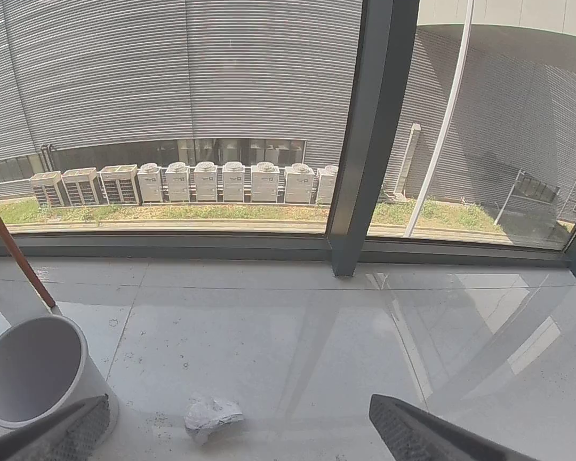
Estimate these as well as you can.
* **range to the point at column 325, row 210:** 39.3 inches.
* **depth at the point at column 103, row 349:** 23.0 inches.
* **sensor-to-point at column 93, row 375 distance:** 14.1 inches.
* **distance the point at column 213, row 34 to the point at column 10, row 81:** 26.7 inches.
* **distance camera to the point at column 10, row 81:** 22.4 inches.
